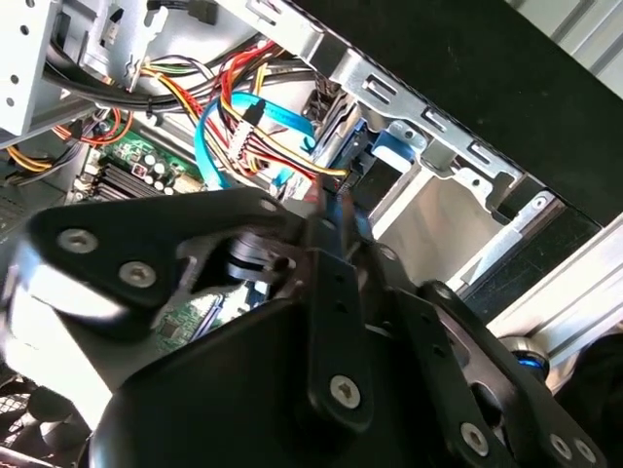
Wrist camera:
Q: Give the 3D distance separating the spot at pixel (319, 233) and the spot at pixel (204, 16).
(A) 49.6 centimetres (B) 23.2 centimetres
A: (B) 23.2 centimetres
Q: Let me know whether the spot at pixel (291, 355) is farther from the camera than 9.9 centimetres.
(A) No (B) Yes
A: (A) No
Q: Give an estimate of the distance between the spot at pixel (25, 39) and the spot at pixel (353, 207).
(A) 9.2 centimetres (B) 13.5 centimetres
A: (B) 13.5 centimetres
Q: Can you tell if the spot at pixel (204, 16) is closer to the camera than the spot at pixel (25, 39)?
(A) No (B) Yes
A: (A) No
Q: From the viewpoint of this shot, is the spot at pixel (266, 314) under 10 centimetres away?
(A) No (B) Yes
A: (B) Yes
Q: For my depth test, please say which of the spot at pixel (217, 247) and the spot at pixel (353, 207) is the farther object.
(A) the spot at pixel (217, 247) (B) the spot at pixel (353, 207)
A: (B) the spot at pixel (353, 207)
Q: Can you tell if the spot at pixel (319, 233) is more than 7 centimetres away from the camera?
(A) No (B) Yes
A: (B) Yes
